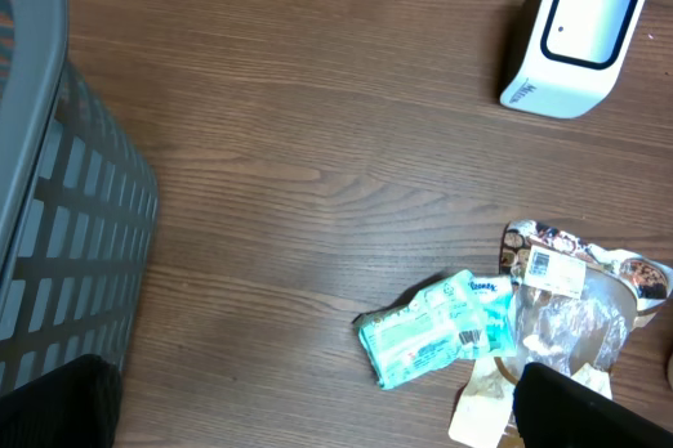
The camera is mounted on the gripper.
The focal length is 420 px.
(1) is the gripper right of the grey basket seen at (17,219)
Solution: Yep
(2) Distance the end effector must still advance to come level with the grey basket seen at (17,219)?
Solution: 0.066 m
